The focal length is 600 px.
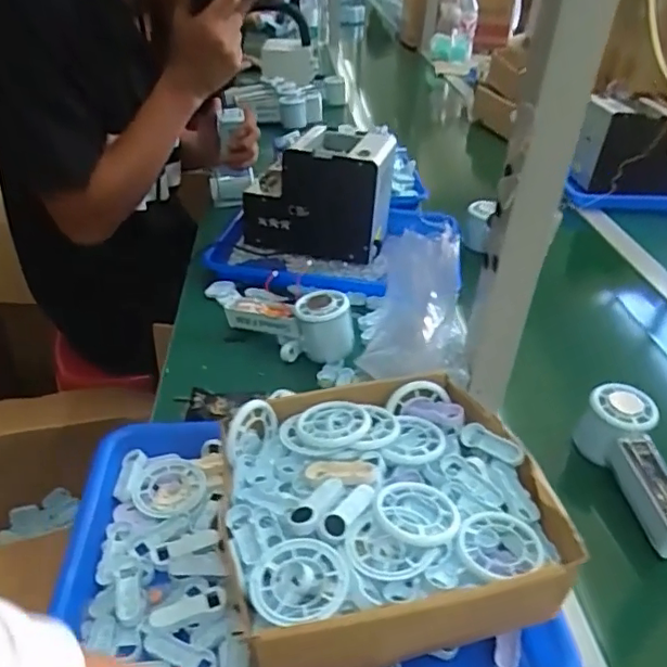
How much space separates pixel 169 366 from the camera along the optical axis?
633 millimetres

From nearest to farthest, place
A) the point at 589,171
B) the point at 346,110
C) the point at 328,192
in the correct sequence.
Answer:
the point at 328,192
the point at 589,171
the point at 346,110

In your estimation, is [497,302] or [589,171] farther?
[589,171]

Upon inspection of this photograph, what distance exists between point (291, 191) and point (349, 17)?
1.851m

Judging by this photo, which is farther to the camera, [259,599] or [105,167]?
[105,167]

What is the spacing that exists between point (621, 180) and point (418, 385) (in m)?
0.766

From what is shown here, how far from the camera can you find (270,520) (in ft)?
1.309

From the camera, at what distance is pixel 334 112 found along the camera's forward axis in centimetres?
152.0

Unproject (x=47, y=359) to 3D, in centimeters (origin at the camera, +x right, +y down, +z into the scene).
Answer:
(-73.0, 6.9, 154.6)

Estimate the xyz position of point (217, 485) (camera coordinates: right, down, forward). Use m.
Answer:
(-0.097, 0.127, 0.498)

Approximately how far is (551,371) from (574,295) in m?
0.184

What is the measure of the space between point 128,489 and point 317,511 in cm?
18.4

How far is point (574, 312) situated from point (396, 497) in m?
1.051

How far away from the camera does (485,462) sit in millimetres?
439

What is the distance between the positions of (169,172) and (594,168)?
737mm

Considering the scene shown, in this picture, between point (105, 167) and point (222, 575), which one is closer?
point (222, 575)

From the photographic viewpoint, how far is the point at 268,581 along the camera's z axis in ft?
1.193

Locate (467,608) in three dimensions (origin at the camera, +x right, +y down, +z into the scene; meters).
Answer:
(0.076, 0.156, 0.331)

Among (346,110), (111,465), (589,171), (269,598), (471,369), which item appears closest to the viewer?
(269,598)

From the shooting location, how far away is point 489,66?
4.784ft

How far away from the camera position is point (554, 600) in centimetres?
35.9

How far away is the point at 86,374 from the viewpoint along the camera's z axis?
1101 millimetres

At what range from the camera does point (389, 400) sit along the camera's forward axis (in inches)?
19.17
